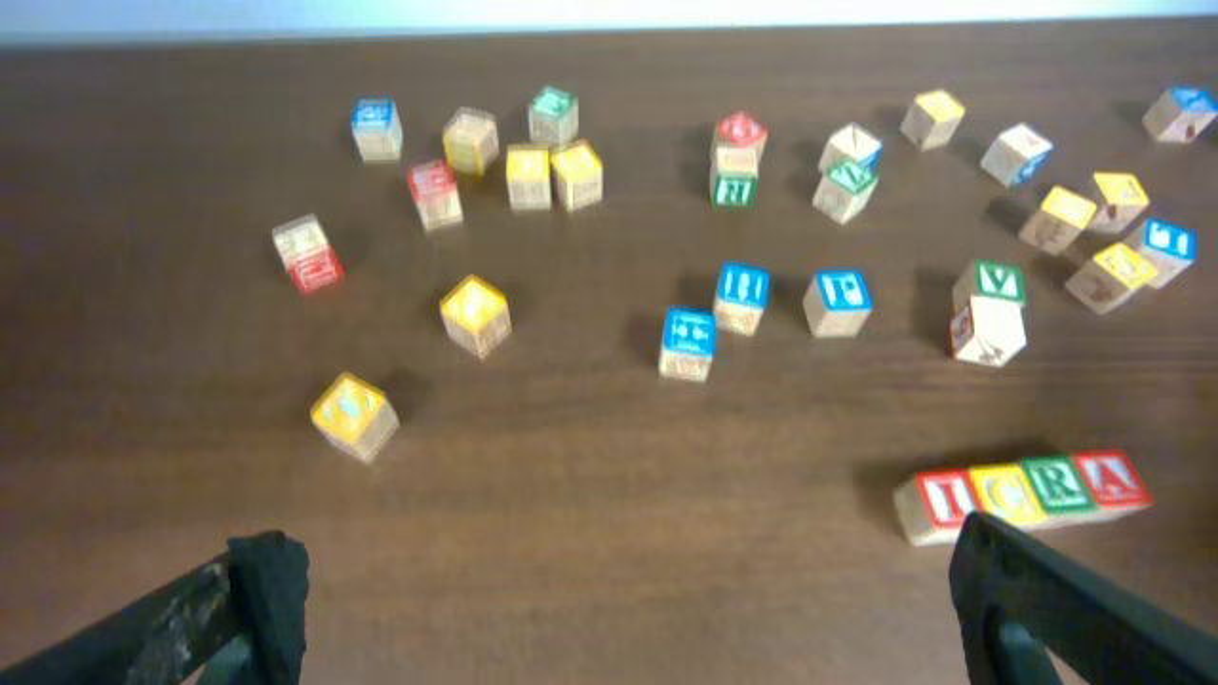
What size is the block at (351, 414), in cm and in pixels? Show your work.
Actual span: about 4.3 cm
Edge pixels: (324, 394), (387, 441)
Apparent span = sqrt((387 - 324)^2 + (441 - 394)^2) = 79 px
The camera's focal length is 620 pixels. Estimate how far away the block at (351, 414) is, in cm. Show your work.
Distance = focal length * actual span / apparent span = 620 * 4.3 / 79 = 33.7 cm
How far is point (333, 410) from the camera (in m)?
0.341
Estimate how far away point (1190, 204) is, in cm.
49.0
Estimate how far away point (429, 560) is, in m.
0.329
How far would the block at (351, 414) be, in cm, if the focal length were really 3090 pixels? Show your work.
Distance = focal length * actual span / apparent span = 3090 * 4.3 / 79 = 168.2 cm
